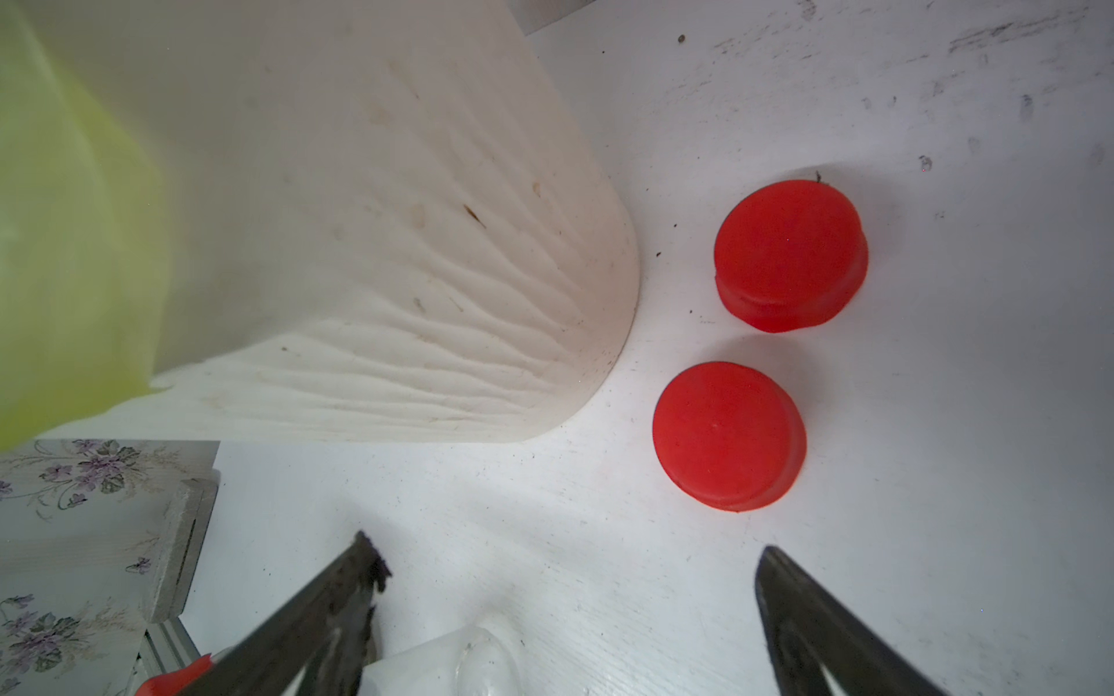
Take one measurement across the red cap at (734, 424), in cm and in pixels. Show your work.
Real size ≈ 6.4 cm
Edges: (694, 497), (763, 374)
Apparent size = sqrt((763 - 694)^2 + (497 - 374)^2) = 141 px
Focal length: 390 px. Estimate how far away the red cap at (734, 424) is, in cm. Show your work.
Distance from the camera = focal length * real size / apparent size = 390 * 6.4 / 141 = 17.7 cm
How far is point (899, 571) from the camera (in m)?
0.164
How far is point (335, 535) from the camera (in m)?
0.384
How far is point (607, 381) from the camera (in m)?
0.262
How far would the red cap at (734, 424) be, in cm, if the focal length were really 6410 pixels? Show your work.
Distance from the camera = focal length * real size / apparent size = 6410 * 6.4 / 141 = 291.0 cm
